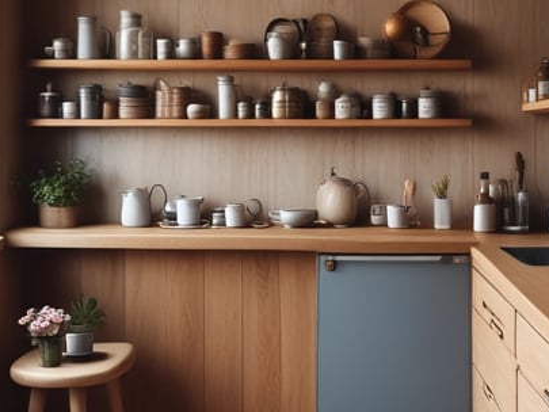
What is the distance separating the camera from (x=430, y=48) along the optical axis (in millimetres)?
4523

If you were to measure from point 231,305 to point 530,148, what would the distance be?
154 centimetres

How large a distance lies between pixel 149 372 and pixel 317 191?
110 cm

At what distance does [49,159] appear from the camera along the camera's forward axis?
15.7 ft

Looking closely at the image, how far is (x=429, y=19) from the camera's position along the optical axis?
457cm

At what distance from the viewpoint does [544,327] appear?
2.50 m

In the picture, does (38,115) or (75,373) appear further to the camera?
(38,115)

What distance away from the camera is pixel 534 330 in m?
2.68

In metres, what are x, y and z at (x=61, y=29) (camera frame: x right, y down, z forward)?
(-0.99, -0.83, 4.78)

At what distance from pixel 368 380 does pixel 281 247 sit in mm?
658

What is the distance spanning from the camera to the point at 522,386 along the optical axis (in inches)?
112

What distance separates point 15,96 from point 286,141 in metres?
1.23

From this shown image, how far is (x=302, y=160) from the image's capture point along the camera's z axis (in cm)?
470

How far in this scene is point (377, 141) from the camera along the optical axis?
467 cm

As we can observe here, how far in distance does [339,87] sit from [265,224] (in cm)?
72

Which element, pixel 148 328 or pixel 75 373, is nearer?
pixel 75 373

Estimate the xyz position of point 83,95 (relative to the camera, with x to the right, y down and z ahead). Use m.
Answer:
(-0.87, -0.50, 4.64)

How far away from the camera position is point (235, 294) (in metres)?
4.38

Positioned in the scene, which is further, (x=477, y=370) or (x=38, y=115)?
(x=38, y=115)

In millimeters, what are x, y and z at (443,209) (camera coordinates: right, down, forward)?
(742, 15, 4408)

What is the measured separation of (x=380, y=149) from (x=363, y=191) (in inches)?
8.4
